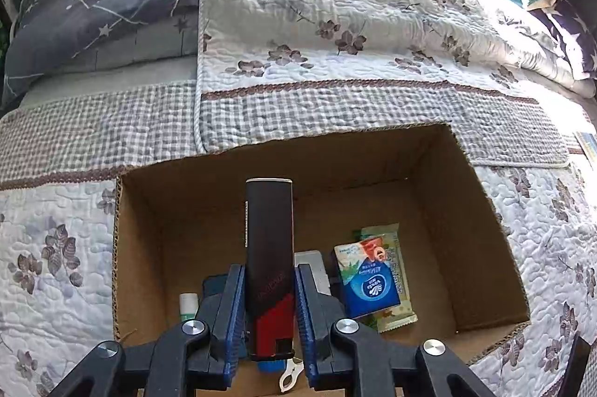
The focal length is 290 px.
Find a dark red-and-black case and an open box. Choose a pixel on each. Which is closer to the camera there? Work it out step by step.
Dark red-and-black case: at (269, 256), depth ≈ 10.9 cm
Open box: at (485, 219), depth ≈ 21.1 cm
Depths: 10.9 < 21.1
Closer: dark red-and-black case
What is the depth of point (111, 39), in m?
0.426
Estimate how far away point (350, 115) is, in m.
0.394
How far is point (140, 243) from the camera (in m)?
0.243
